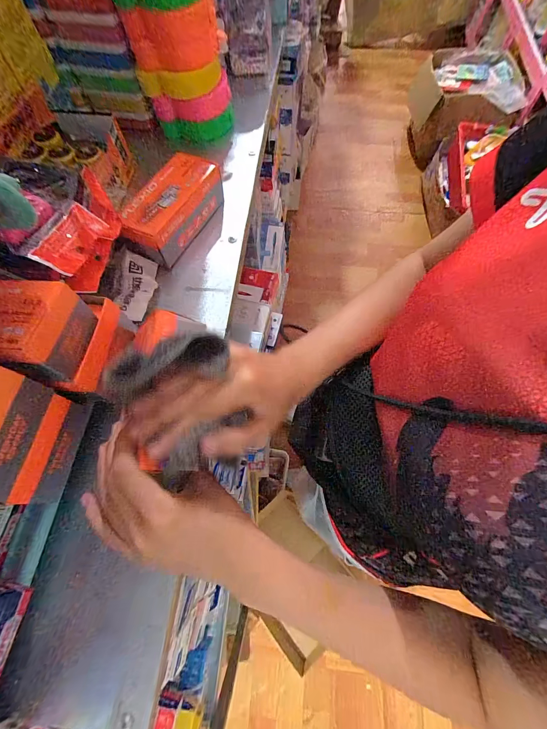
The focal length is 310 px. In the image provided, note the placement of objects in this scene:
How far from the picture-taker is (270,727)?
937 mm

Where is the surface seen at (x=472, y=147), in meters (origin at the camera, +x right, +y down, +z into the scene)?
(0.931, -1.018, 1.441)

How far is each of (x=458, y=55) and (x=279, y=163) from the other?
1776 millimetres

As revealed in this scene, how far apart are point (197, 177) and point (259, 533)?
37.4 cm

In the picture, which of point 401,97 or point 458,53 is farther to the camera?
point 401,97

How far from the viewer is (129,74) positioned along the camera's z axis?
1.286ft

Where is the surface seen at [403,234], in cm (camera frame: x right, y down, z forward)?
(73.2, -72.9, 173.3)

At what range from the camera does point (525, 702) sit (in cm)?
18.6

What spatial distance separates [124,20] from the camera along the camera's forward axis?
0.345 meters

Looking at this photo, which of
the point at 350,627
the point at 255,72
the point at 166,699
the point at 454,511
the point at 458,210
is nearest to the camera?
the point at 454,511

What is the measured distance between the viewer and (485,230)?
196mm

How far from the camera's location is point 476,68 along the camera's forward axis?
1674 mm

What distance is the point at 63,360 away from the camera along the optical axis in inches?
9.27

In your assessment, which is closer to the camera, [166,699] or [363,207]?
[166,699]

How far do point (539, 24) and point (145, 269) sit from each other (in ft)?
8.125

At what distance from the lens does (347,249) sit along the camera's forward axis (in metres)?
1.711

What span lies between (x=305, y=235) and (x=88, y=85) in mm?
1416

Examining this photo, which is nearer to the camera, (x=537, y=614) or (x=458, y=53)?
(x=537, y=614)

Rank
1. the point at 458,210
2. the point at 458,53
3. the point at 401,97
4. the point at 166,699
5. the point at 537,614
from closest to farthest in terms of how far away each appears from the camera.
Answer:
1. the point at 537,614
2. the point at 166,699
3. the point at 458,210
4. the point at 458,53
5. the point at 401,97

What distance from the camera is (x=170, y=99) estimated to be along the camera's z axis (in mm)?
408

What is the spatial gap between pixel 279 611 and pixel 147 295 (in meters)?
0.307

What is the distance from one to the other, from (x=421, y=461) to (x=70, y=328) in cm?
26.8

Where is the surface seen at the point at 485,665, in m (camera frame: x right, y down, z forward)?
(0.140, 0.199, 0.203)
